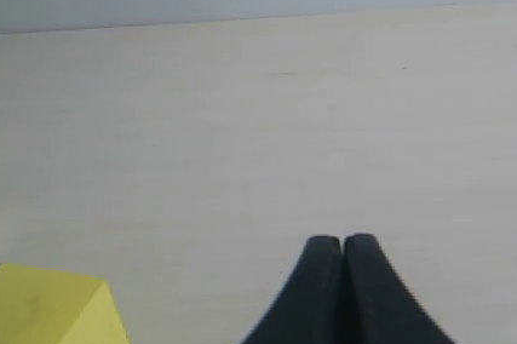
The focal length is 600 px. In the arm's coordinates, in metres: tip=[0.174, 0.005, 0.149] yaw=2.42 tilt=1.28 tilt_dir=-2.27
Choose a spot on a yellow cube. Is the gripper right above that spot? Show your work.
Yellow cube: pixel (34, 337)
Spot straight below the gripper: below the image
Offset right in the image ≈ -0.136 m
Offset up in the image ≈ 0.074 m
Image right, in the arm's axes = (cos(yaw), sin(yaw)) = (cos(2.42), sin(2.42)) = (-0.751, 0.661)
Image up, in the arm's axes = (-sin(yaw), cos(yaw)) = (-0.661, -0.751)
Move = offset right × image right + offset up × image up = -0.136 × (-0.751, 0.661) + 0.074 × (-0.661, -0.751) = (0.053, -0.145) m
Goal = tip + move = (0.174, 0.005) + (0.053, -0.145) = (0.227, -0.140) m
Length of the move = √(0.053² + (-0.145)²) = 0.154 m
Lined up (within 0.02 m)? 0.154 ≥ 0.02, so no
